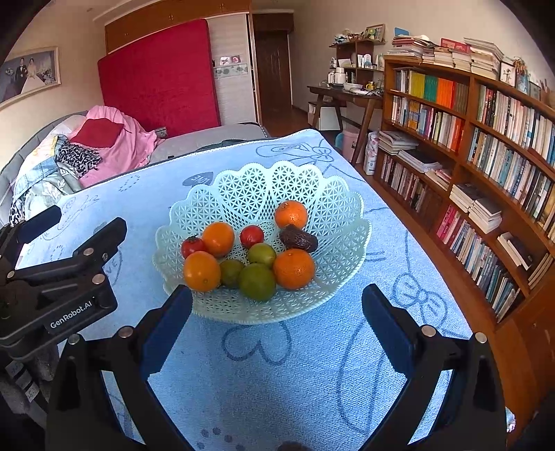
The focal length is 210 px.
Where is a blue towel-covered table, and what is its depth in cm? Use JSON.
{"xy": [278, 364], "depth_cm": 14.9}
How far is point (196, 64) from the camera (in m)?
2.08
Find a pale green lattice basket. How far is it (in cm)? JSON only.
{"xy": [243, 187], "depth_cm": 28.5}
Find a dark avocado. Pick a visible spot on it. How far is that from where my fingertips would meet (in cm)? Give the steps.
Where the fingertips would meet: pixel (276, 286), depth ≈ 12.9 cm
Dark avocado: pixel (298, 238), depth ≈ 20.2 cm
Forward = object depth − fingertip depth = 20.2 − 12.9 = 7.3 cm
Right of the fingertips ≈ 2.2 cm
Down from the fingertips ≈ -2.6 cm
Straight-line distance = √(forward² + right² + down²) = √(7.3² + 2.2² + (-2.6)²) = 8.1 cm
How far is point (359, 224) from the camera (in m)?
0.19
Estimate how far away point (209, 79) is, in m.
2.28
